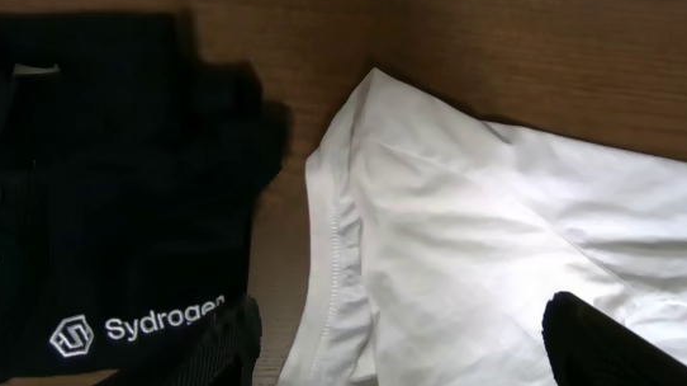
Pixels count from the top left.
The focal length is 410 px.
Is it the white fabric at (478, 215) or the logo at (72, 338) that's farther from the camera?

The white fabric

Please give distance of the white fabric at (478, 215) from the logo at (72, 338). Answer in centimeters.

25.1 centimeters

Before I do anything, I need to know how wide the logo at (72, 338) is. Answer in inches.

0.9 inches

